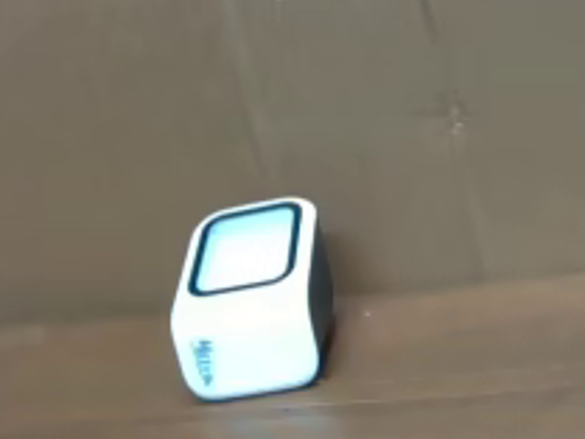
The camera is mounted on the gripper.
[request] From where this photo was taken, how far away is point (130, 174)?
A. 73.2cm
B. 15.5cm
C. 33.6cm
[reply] A. 73.2cm
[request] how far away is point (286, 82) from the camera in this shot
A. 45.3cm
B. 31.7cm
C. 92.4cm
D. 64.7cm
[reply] D. 64.7cm
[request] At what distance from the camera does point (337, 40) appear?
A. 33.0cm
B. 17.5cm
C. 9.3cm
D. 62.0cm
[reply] D. 62.0cm
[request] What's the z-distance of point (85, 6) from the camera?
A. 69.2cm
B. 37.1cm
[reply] A. 69.2cm
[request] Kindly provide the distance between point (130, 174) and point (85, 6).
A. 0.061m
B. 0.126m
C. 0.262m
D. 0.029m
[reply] B. 0.126m
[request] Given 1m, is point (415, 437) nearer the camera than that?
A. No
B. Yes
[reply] B. Yes
